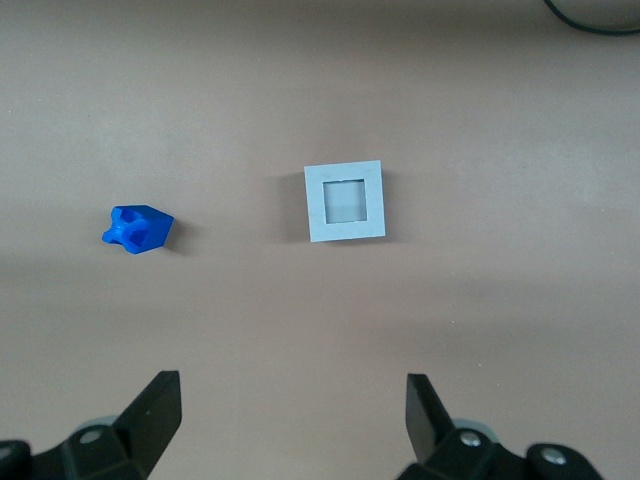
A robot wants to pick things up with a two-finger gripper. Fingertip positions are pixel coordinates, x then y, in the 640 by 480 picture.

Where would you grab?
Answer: [[125, 262], [138, 194]]

